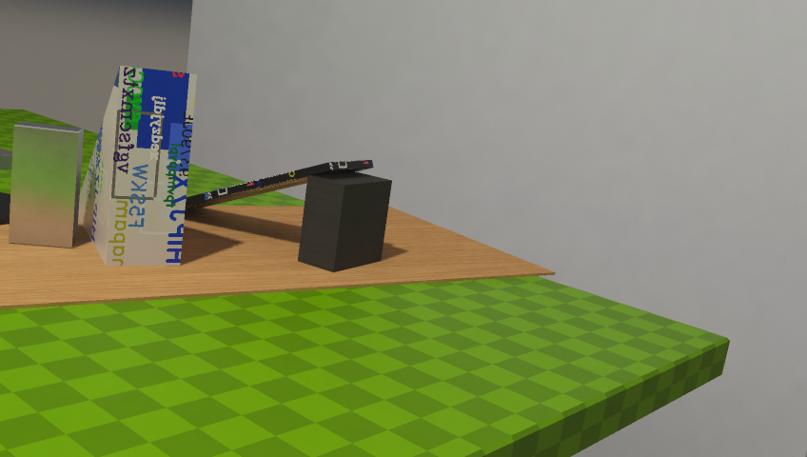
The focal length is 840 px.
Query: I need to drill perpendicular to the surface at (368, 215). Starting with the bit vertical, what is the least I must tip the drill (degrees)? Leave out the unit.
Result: 90
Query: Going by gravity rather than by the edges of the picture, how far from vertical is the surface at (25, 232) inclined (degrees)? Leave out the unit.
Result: 0
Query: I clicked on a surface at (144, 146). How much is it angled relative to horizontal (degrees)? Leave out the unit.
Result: 90
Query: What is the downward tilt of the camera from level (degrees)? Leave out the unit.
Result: 12
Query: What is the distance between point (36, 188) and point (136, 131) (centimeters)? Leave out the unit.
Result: 7.9
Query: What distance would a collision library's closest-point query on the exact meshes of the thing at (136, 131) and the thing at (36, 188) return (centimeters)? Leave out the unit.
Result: 1.0
